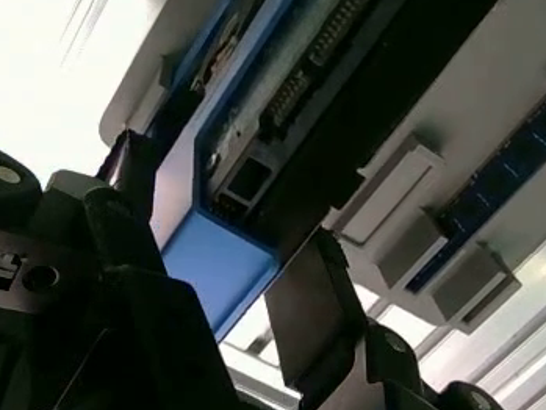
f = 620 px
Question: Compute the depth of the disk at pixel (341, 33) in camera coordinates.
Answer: Approximately 0.114 meters

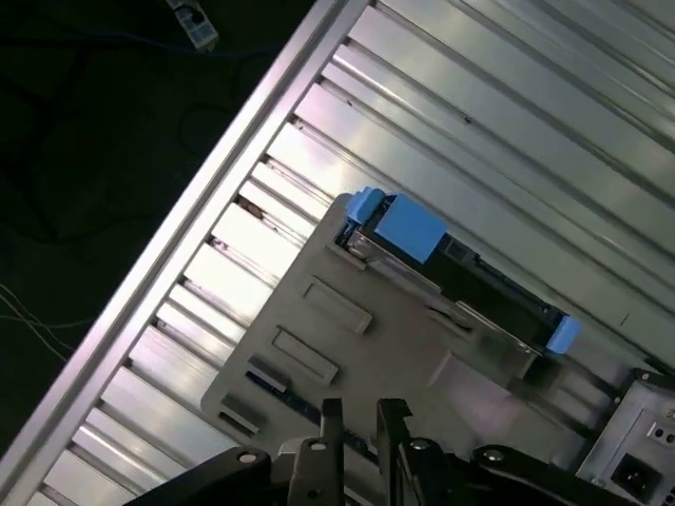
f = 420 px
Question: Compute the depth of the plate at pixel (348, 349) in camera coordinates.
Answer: Approximately 0.328 meters

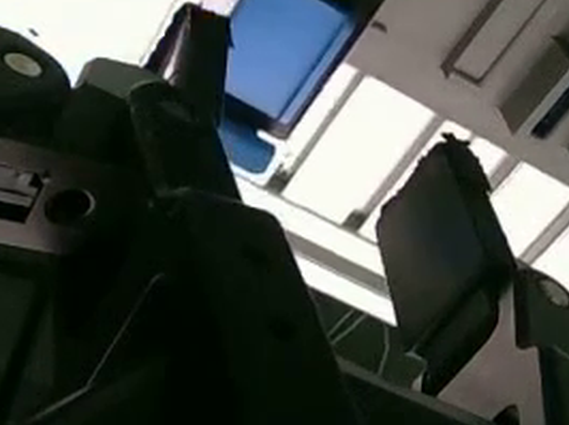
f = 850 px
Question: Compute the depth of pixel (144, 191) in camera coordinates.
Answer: Approximately 0.100 meters

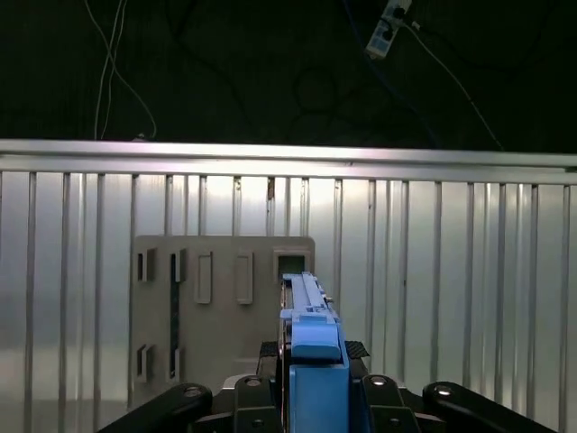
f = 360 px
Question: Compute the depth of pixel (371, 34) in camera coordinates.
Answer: Approximately 1.251 meters

